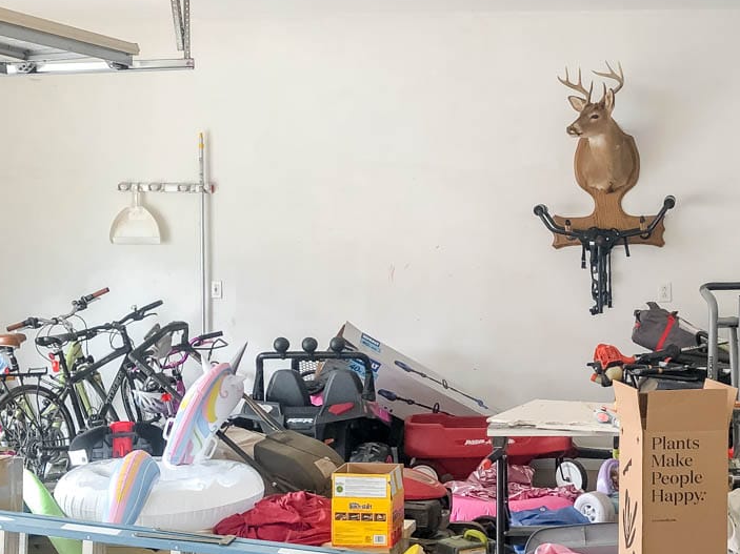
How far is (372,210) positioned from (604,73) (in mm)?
1670

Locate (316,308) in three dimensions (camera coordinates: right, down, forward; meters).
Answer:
(-0.34, 0.20, 7.07)

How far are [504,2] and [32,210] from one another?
3343mm

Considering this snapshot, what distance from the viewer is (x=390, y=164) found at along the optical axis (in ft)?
22.8

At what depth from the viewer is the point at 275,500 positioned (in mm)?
4622

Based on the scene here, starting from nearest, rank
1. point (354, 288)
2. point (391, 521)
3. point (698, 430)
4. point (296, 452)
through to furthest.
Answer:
point (698, 430) < point (391, 521) < point (296, 452) < point (354, 288)

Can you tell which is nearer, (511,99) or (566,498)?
(566,498)

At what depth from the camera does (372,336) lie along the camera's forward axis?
6868 millimetres

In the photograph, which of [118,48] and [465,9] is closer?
[118,48]

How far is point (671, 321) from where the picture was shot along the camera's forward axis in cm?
553

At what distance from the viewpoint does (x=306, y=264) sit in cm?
707

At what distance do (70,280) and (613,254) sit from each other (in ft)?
11.5

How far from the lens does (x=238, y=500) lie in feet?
13.7

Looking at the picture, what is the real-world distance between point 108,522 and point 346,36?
388 centimetres

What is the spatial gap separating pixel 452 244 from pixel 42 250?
8.84ft

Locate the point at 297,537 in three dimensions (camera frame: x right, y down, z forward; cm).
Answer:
(-29, 104, 436)

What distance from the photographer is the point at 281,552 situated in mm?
3743

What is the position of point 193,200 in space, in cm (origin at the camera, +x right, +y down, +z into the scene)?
(-112, -48, 718)

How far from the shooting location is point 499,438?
13.7ft

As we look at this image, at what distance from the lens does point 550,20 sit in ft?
22.1

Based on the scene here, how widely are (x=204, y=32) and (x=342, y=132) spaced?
3.54 feet

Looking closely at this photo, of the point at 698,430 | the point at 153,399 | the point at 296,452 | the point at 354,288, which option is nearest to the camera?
the point at 698,430

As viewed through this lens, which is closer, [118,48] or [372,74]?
[118,48]
